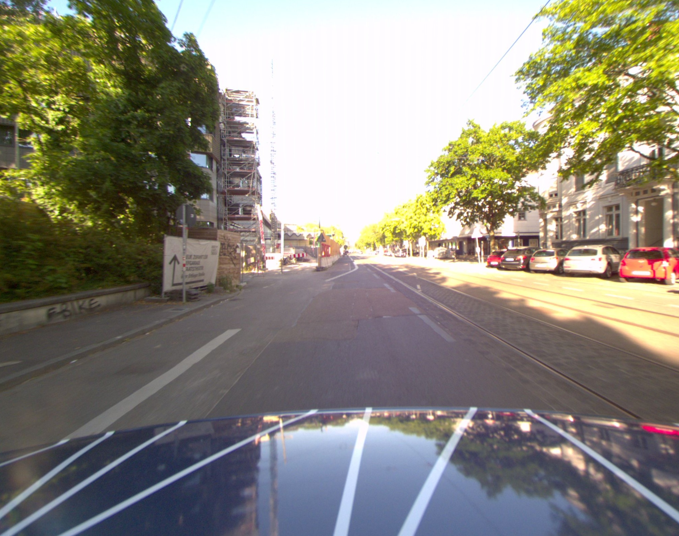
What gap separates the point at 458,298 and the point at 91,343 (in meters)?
9.55

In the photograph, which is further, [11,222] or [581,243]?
[581,243]

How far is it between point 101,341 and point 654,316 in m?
12.3

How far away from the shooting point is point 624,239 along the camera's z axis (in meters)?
17.8

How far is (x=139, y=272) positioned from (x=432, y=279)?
520 inches

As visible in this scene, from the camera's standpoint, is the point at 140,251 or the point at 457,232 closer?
the point at 140,251

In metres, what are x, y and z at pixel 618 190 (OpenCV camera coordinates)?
(16.94, -4.65, 16.84)

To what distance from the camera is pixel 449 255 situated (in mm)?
43951

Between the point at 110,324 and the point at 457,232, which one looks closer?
the point at 110,324

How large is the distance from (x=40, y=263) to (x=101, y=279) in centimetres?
156

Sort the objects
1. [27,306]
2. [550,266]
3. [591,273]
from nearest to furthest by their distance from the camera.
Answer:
[27,306] → [591,273] → [550,266]

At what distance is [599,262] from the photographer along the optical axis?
1362cm

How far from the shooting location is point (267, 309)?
9.53m

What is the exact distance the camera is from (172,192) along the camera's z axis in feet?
44.3

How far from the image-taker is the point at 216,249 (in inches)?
504

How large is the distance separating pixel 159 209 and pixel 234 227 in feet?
106

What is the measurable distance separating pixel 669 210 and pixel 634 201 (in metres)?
2.09

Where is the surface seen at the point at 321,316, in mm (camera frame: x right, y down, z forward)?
(-385, 1232, 8206)

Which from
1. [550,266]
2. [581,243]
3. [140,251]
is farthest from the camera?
[581,243]

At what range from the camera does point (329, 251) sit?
3036 cm

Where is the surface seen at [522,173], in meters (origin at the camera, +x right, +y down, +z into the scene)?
(13.32, -6.84, 20.77)

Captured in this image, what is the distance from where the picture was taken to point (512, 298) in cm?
1002

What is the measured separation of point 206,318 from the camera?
888 centimetres
